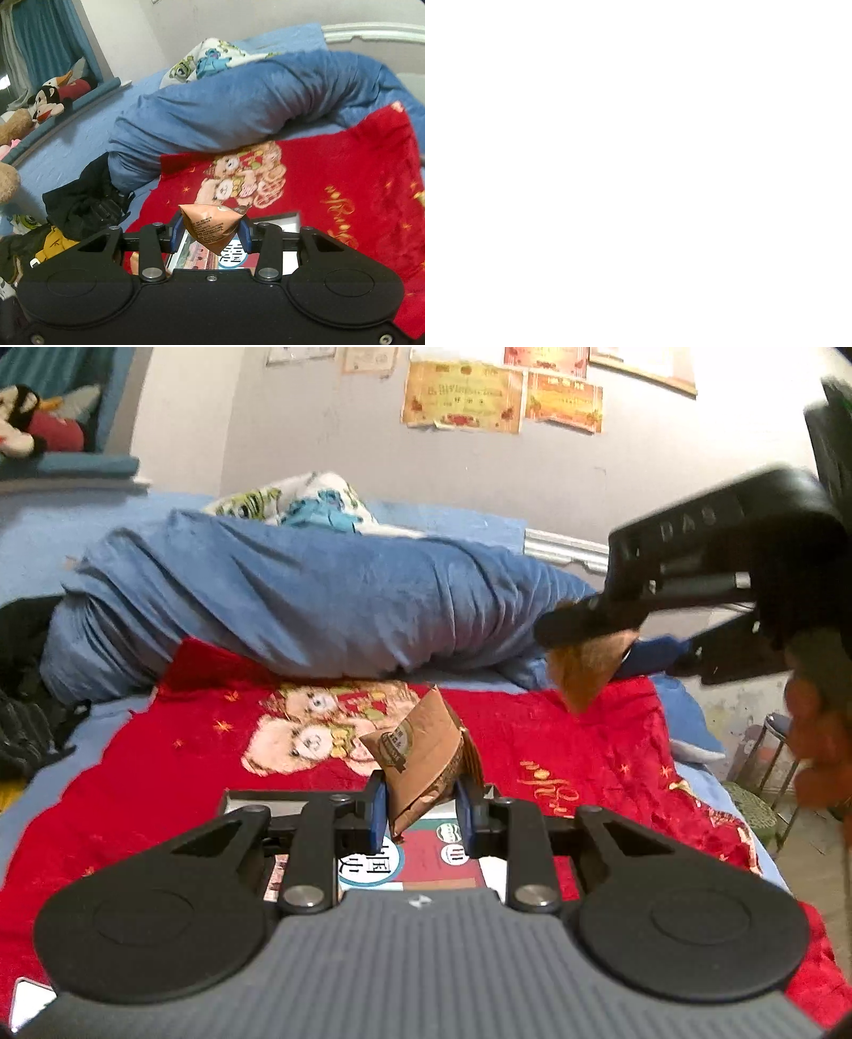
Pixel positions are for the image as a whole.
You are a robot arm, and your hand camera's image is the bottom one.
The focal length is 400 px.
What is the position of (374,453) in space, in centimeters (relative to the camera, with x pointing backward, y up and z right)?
(-112.6, 75.3, -15.2)

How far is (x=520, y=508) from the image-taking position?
3.726 feet

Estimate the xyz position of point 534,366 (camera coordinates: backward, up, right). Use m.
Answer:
(-0.937, 1.038, 0.365)

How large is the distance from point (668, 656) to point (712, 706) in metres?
1.451

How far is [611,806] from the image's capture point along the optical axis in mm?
491

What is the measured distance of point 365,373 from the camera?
102.1 cm

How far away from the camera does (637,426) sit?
95.1 cm

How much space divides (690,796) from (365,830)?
59.8 centimetres

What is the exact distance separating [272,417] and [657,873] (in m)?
1.550

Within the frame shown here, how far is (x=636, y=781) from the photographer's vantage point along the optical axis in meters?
0.538

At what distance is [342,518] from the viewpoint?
35.35 inches

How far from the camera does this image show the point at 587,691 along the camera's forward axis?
0.607ft

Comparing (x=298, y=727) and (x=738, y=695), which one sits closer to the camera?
(x=298, y=727)

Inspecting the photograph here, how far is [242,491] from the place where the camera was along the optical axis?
3.977ft

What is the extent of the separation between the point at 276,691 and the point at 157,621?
0.837 feet

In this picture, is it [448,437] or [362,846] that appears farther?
[448,437]

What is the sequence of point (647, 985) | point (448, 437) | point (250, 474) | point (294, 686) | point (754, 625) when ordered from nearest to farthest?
point (647, 985)
point (754, 625)
point (294, 686)
point (448, 437)
point (250, 474)
